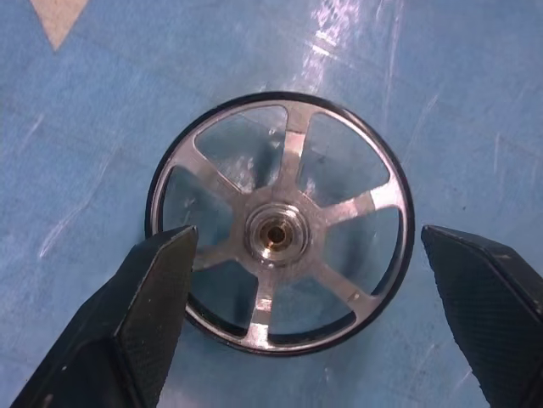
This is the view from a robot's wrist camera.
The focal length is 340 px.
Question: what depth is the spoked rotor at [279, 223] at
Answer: 10.1 cm

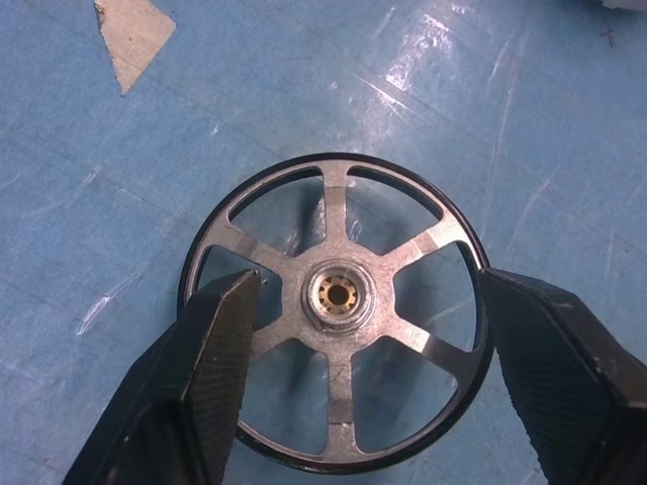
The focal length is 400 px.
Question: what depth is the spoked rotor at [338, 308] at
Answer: 10.5 cm

